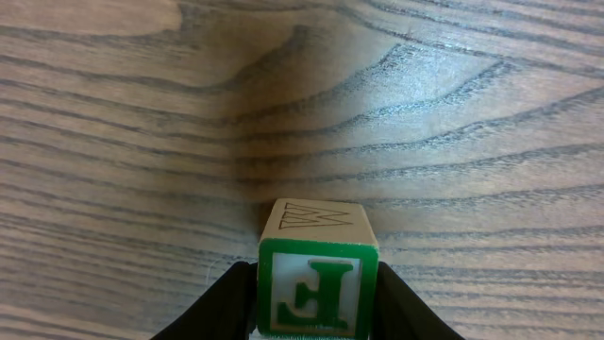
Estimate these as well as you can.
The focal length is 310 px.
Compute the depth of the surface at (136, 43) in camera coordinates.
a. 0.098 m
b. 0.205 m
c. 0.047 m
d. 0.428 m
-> a.
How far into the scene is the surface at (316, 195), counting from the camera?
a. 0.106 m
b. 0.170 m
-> a.
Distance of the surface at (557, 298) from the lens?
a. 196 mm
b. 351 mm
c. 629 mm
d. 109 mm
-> d.
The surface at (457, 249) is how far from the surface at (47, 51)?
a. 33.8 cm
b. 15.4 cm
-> b.
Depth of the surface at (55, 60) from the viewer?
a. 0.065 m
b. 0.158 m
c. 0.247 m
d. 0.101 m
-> d.
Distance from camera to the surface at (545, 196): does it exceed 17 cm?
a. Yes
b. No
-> b.
